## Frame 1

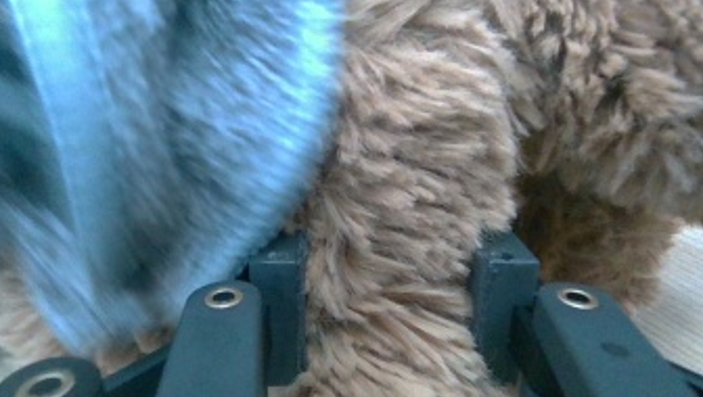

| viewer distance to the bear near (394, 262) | 8.1 centimetres |
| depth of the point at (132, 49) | 6.6 centimetres |
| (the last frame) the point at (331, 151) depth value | 7.8 centimetres |
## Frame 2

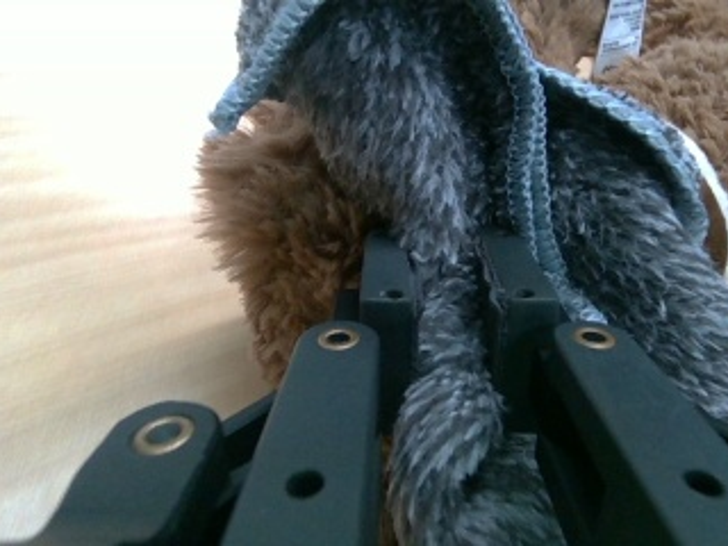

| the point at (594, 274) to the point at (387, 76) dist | 5.9 centimetres |
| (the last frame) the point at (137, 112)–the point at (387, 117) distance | 19.1 centimetres |
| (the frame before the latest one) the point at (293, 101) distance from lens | 7.3 centimetres |
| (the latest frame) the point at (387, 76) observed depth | 9.8 centimetres |
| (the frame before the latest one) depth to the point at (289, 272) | 7.6 centimetres |
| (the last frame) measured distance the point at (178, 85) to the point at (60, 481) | 20.5 centimetres |
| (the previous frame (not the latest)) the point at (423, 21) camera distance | 7.6 centimetres |
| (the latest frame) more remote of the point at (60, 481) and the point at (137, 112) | the point at (137, 112) |
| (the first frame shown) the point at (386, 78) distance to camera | 7.6 centimetres |
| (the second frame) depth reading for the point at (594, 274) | 10.0 centimetres |
